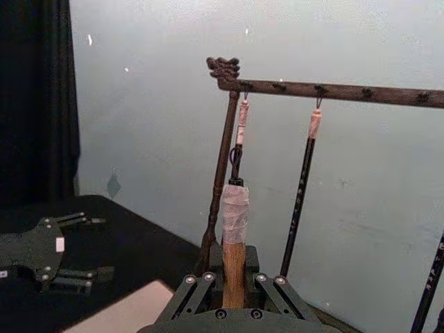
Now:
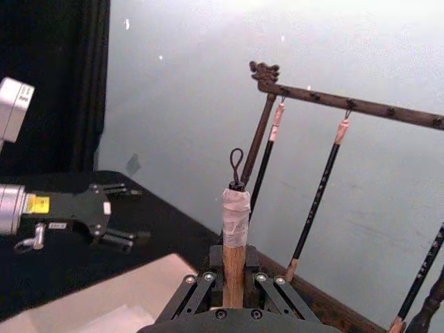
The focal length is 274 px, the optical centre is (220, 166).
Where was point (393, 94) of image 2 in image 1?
[372, 76]
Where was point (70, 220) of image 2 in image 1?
[11, 267]
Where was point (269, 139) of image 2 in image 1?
[237, 143]
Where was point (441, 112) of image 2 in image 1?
[427, 89]
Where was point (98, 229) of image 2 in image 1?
[46, 273]
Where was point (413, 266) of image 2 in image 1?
[420, 265]
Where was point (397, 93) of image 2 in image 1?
[375, 74]
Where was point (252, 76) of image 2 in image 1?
[211, 74]
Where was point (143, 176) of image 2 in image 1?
[123, 197]
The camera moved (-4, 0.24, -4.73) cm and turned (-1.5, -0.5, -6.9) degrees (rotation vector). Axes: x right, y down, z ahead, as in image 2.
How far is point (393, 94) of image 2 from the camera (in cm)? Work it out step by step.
In image 1: (372, 76)
Lens distortion: small
Corrected for the turn = (372, 76) rotated by (1.5, 0.5, 6.9) degrees = (387, 87)
Parallax in y = 87 - 94 = -7 px, too small to triangulate
Depth by eye ≈ 41.8 cm
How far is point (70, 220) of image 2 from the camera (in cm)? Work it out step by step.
In image 1: (11, 267)
Lens distortion: small
Corrected for the turn = (11, 267) rotated by (1.5, 0.5, 6.9) degrees = (6, 233)
Parallax in x = 6 - 70 = -64 px
Pixels from centre = 6 - 220 = -214 px
Depth = (focal length · move right - pixels from centre · move ahead) / parallax = (274 · (-4) - (-214) · (-4.73)) / (-64) = (-1096 - 1012.22) / (-64) = -2108.22 / (-64) = 32.9 cm
